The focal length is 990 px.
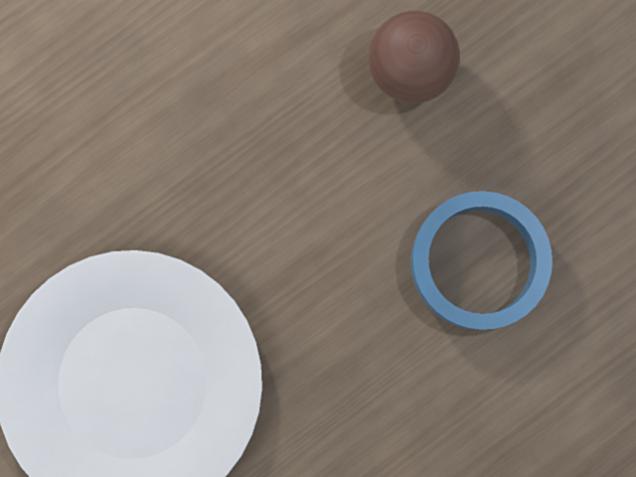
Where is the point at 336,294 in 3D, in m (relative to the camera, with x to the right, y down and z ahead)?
(0.013, 0.041, 0.722)

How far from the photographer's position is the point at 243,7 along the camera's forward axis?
0.746m

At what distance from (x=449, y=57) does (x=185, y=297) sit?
9.92 inches

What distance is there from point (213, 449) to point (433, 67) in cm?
30.8

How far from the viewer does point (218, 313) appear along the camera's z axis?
70.9 cm

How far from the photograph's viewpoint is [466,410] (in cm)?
71.1

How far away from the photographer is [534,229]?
2.295 ft

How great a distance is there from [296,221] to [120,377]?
170mm

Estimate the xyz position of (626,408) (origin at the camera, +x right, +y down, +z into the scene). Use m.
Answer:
(0.220, 0.122, 0.708)

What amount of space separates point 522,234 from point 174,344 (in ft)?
0.867

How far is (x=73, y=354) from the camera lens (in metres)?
0.718

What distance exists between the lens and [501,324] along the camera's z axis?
2.273 ft

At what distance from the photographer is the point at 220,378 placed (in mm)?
709

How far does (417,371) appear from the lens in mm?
715
